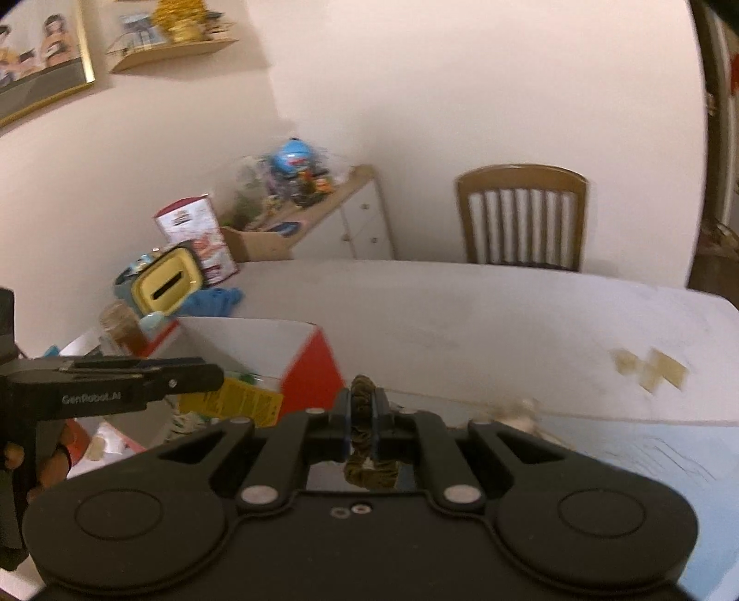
Which is closer to where the photo was taken from, the spot at <584, 434> or the spot at <221, 45>?
=> The spot at <584, 434>
I'd like to know which is nearer the camera: the spot at <548, 72> or the spot at <537, 228>.
=> The spot at <548, 72>
For the spot at <493, 361> and the spot at <211, 85>, whose distance to the camera is larger?
=> The spot at <211, 85>
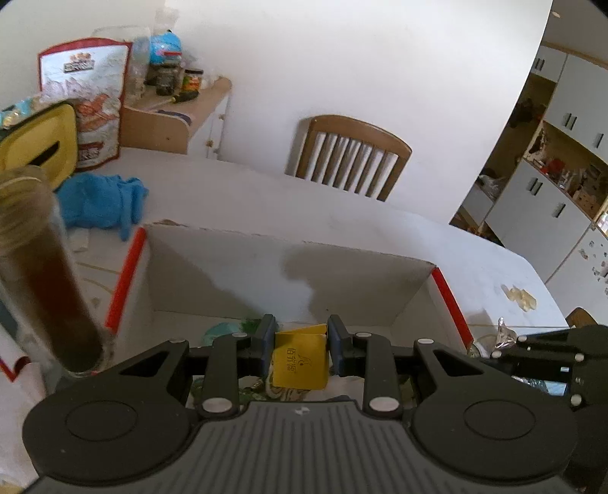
Which is closer to where the photo was taken from, the spot at <509, 206> or the spot at <190, 311>?
=> The spot at <190, 311>
I'd like to know which is nearer the camera: the spot at <129, 241> or the spot at <409, 52>.
=> The spot at <129, 241>
For the spot at <80, 245> and the spot at <222, 21>, whose distance to the camera is larger?
=> The spot at <222, 21>
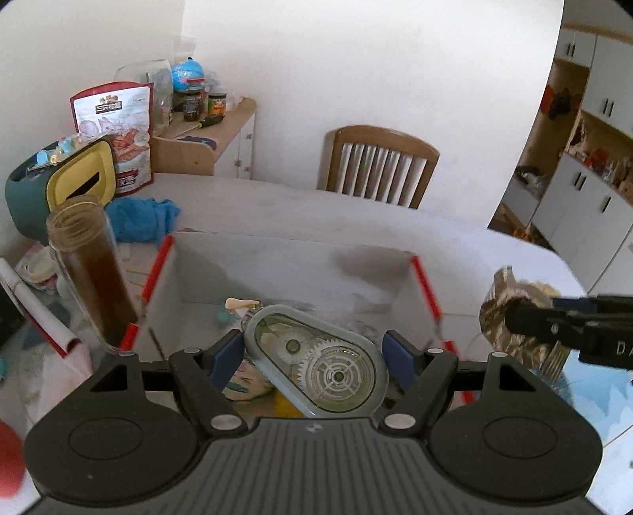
Which is closer to where the photo was taken from, the spot at <146, 270> or the spot at <374, 155>?
=> The spot at <146, 270>
I'd like to know which is nearer the camera: the spot at <244, 201> or the spot at <88, 233>.
=> The spot at <88, 233>
For the spot at <118, 298> and the spot at <547, 312>, whose distance to the camera is larger?
=> The spot at <118, 298>
